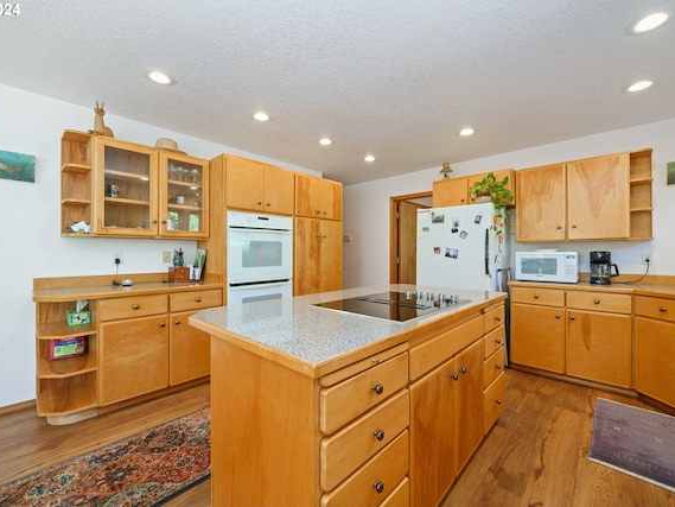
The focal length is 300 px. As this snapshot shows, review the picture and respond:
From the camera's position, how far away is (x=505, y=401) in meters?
2.36

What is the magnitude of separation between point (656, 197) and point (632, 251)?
514 millimetres

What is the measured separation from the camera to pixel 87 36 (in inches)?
68.0

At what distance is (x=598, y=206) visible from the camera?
2.70m

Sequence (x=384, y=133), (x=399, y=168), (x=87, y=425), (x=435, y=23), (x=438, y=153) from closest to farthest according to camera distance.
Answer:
(x=435, y=23) → (x=87, y=425) → (x=384, y=133) → (x=438, y=153) → (x=399, y=168)

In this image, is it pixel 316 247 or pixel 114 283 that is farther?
pixel 316 247

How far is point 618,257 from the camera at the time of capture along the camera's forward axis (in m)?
2.86

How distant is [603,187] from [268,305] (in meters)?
3.12

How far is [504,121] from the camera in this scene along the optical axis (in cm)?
268

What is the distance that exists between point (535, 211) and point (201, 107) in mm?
3319

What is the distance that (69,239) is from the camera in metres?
2.54

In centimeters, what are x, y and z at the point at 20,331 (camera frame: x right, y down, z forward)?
(-240, 60, 236)

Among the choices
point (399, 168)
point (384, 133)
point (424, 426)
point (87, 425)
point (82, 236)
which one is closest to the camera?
point (424, 426)

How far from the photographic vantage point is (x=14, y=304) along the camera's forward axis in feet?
7.67

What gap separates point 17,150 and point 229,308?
2333 millimetres

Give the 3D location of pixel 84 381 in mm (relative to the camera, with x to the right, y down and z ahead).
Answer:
(-2041, 1040, 2500)

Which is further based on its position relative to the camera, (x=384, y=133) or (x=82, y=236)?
(x=384, y=133)

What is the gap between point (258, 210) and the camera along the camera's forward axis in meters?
3.08

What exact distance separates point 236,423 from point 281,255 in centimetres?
224

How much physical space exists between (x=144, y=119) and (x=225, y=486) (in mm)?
2975

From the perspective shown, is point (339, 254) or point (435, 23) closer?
point (435, 23)

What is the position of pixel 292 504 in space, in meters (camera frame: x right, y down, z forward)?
(-0.13, 0.72, 0.87)

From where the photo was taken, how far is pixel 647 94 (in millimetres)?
2207
